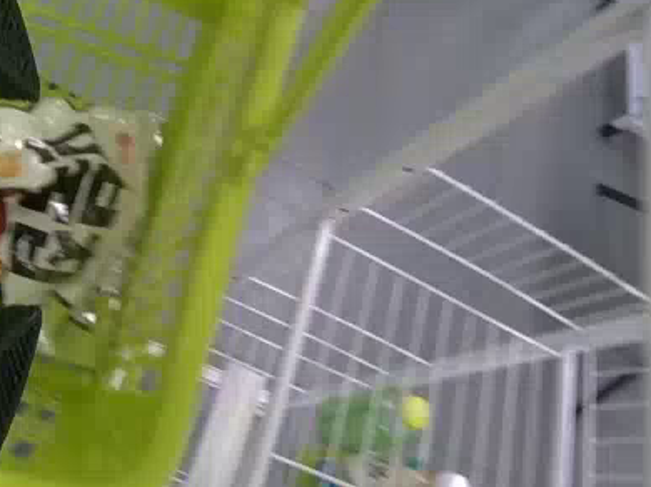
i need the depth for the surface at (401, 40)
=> 161.2 cm from the camera.
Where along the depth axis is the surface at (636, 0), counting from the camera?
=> That's 28.4 cm.
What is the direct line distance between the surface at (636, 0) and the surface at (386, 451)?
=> I'd say 46.6 cm.
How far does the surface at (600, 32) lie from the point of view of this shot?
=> That's 30.0 cm.
